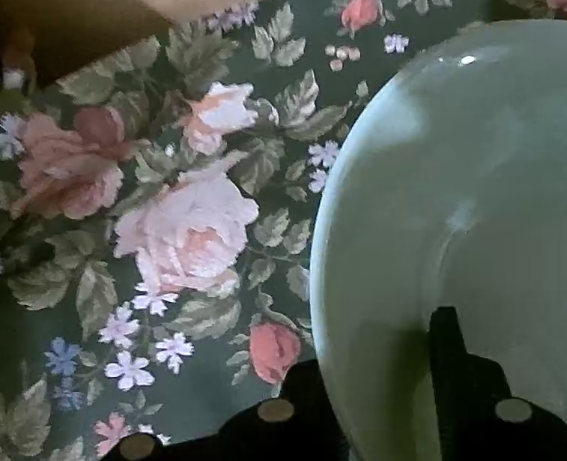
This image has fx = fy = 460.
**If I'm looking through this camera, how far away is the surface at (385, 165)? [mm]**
The depth is 107 mm.

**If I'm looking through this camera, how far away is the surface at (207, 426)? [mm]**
The depth is 139 mm.

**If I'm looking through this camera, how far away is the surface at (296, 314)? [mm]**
The depth is 147 mm.

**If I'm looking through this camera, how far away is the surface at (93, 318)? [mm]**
The depth is 157 mm.

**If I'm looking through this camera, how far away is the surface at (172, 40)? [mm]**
The depth is 172 mm.

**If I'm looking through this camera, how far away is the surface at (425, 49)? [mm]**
The depth is 189 mm.

